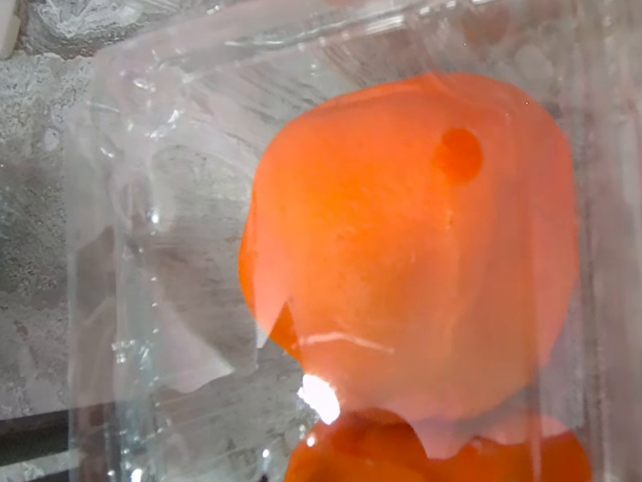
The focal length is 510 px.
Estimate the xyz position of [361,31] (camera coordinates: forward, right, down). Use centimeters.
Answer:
(17.6, 1.5, -6.7)

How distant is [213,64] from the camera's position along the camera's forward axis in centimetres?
21.7

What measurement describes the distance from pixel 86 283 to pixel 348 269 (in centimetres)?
18.7

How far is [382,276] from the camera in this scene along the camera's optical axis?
0.099 meters

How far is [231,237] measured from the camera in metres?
0.209

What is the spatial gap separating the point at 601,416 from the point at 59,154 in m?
0.253

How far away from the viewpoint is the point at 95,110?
10.21 inches

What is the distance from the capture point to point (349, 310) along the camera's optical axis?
103 millimetres

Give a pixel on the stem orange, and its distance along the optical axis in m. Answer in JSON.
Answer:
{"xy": [409, 247], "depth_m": 0.097}

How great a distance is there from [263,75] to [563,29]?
11.1cm

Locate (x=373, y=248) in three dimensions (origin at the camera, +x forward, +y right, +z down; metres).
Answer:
(0.100, 0.011, 0.001)

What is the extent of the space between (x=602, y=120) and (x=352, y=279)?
8.3 centimetres

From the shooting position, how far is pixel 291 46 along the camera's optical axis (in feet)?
0.636

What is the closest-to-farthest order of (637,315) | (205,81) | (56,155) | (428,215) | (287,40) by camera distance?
(428,215)
(637,315)
(287,40)
(205,81)
(56,155)

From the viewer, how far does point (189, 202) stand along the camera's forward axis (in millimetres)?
223

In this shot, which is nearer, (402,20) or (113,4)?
(402,20)

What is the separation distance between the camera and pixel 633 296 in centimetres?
12.0

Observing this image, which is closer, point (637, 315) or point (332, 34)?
point (637, 315)
